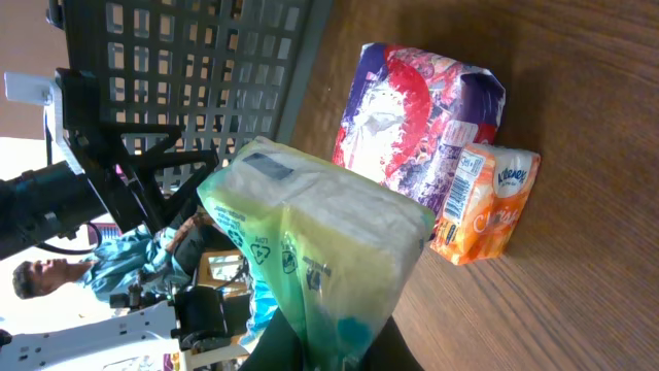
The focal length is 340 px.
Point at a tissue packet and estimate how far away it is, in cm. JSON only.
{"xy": [497, 170], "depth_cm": 19.5}
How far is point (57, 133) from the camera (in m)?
0.26
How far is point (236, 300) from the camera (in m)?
0.54
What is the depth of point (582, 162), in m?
0.20
